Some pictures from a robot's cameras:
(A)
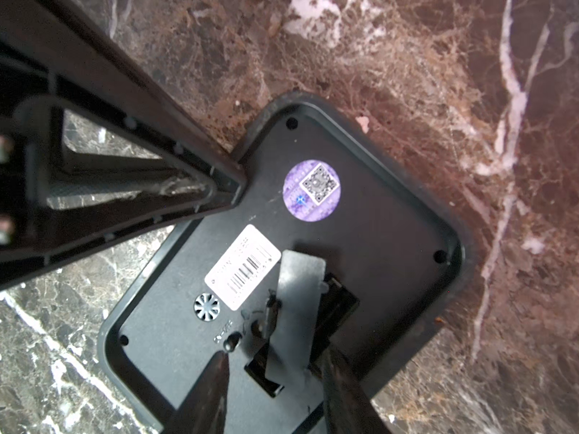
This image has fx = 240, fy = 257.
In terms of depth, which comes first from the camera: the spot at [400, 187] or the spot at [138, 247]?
The spot at [400, 187]
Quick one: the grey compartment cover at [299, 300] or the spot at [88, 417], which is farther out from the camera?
The spot at [88, 417]
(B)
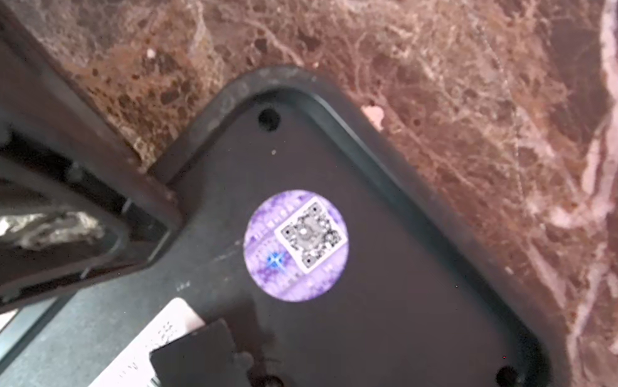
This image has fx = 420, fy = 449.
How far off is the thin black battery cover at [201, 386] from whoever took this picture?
Roughly 3.3 inches
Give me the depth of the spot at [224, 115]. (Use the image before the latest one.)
Roughly 5.5 inches
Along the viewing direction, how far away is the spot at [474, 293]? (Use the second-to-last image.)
Roughly 5.2 inches
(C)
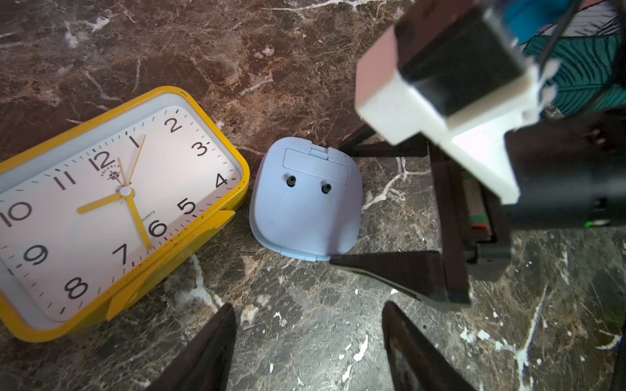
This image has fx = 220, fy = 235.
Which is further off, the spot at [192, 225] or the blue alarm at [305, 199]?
The blue alarm at [305, 199]
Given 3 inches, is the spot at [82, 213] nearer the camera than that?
No
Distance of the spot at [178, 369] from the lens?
Roughly 2.5 inches
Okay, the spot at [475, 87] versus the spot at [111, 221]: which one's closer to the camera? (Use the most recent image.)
The spot at [475, 87]
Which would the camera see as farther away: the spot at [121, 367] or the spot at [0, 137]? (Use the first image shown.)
The spot at [121, 367]
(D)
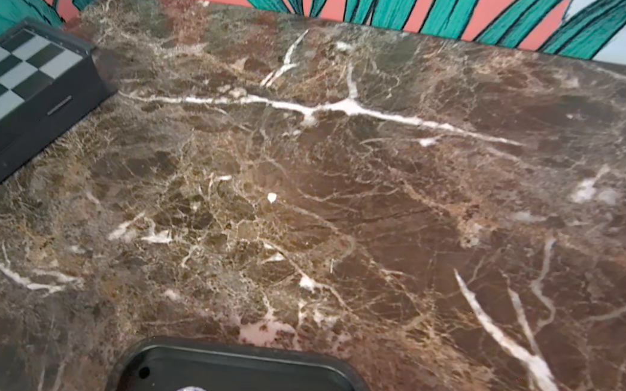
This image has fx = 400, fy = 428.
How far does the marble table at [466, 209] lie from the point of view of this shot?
Roughly 9.1 inches
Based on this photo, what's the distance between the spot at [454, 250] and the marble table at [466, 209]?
Roughly 1.0 inches
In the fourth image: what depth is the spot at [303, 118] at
Roughly 11.4 inches
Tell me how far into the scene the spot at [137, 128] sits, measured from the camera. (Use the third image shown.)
Roughly 6.4 inches
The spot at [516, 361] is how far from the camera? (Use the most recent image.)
Roughly 7.0 inches
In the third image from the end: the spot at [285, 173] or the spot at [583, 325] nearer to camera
The spot at [285, 173]
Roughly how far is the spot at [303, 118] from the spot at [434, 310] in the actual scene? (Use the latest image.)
Roughly 5.9 inches
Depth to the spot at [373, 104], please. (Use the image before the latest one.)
Roughly 3.2 inches
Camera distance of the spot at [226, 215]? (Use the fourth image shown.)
Roughly 9.4 inches
